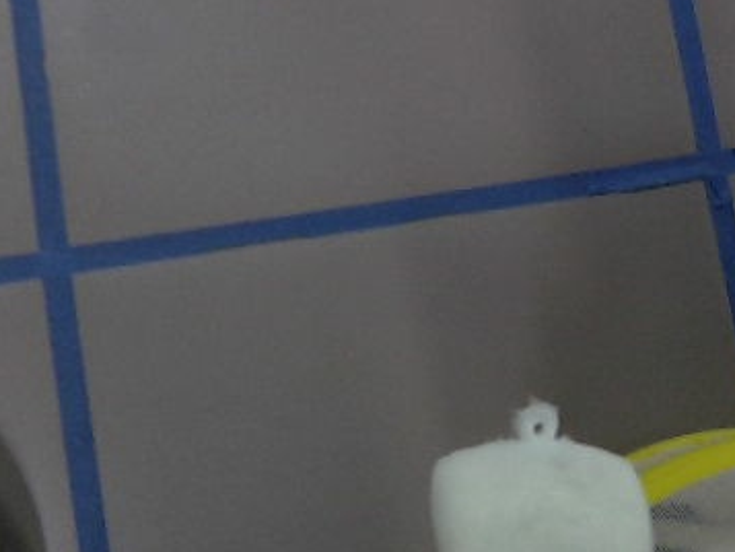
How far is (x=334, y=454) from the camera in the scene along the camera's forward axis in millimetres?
335

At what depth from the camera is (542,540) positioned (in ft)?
0.496

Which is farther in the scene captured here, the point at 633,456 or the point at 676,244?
the point at 676,244

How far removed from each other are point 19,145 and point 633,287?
0.745 ft

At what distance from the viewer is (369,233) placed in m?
0.350

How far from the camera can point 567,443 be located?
172mm

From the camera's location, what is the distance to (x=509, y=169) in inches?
14.03

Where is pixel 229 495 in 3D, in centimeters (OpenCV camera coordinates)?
(-4.7, 7.5, 33.1)

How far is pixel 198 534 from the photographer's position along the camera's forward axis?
328mm

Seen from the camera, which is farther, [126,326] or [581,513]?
[126,326]

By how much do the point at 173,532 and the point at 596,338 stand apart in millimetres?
163

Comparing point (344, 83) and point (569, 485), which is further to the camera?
point (344, 83)

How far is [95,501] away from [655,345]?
8.07 inches

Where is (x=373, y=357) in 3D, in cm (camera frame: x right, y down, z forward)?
(0.2, 2.9, 34.1)

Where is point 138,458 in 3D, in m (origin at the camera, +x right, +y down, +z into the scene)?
(-0.078, 0.062, 0.333)

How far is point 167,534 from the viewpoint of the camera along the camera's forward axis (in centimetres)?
32.8

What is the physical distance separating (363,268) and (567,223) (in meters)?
0.078

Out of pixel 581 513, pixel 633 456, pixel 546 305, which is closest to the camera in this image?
pixel 581 513

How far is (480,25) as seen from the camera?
36.7 centimetres

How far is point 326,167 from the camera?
35.4 cm

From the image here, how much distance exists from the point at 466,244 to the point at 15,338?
0.160 m

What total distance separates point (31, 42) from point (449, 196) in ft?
0.526

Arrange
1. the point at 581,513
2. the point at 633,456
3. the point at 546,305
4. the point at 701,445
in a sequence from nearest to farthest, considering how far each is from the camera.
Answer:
the point at 581,513 < the point at 701,445 < the point at 633,456 < the point at 546,305
